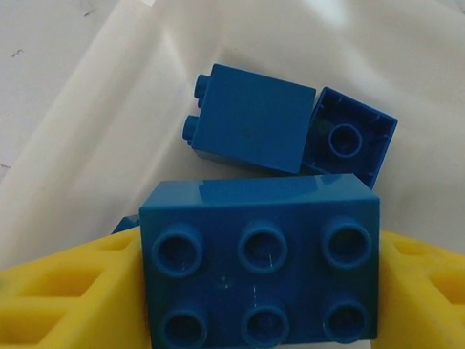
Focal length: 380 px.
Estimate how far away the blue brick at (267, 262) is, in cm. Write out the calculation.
Real size ≈ 4.8 cm
Edge pixels: (144, 267), (377, 258)
Apparent size = √((377 - 144)² + (267 - 258)²) = 233 px
Distance from the camera = focal length × real size / apparent size = 380 × 4.8 / 233 = 7.8 cm
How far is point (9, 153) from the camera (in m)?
0.16
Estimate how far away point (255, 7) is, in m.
0.12
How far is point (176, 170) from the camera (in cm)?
15.9
